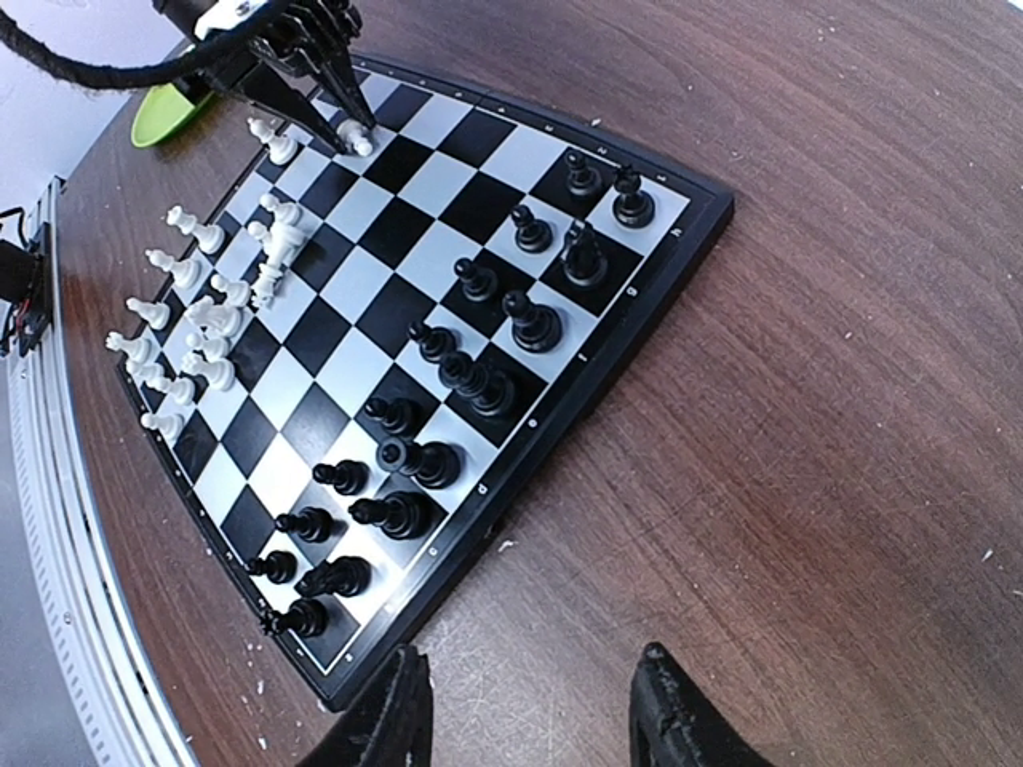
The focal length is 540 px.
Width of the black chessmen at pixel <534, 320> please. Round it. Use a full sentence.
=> For the black chessmen at pixel <534, 320>, the width is 2 cm.
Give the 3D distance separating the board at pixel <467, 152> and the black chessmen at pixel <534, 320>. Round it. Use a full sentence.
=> From the board at pixel <467, 152> to the black chessmen at pixel <534, 320> it is 11 cm.
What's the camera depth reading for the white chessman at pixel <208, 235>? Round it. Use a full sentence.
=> The depth of the white chessman at pixel <208, 235> is 29 cm.
